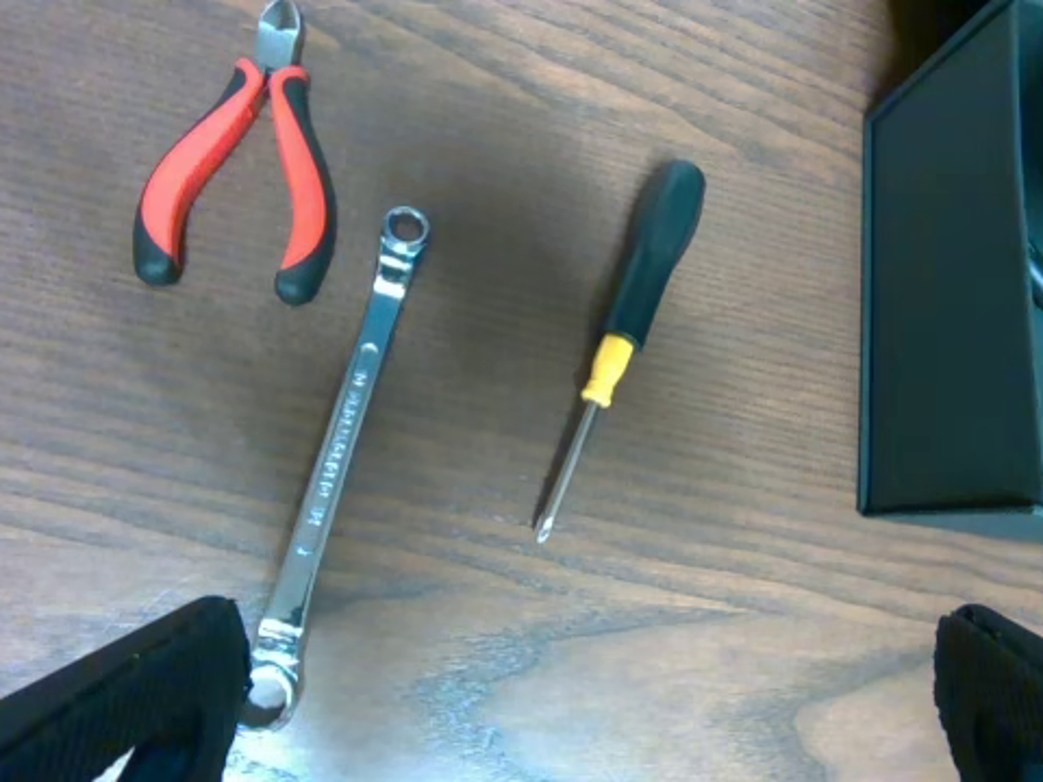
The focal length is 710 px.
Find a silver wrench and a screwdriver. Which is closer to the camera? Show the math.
Silver wrench: at (277, 650), depth ≈ 20.3 cm
Screwdriver: at (672, 194), depth ≈ 25.9 cm
Comparison: 20.3 < 25.9
Answer: silver wrench
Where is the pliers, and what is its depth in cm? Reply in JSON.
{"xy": [190, 164], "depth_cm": 22.0}
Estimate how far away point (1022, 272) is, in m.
0.219
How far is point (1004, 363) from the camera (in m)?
0.219
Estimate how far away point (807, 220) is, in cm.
29.6
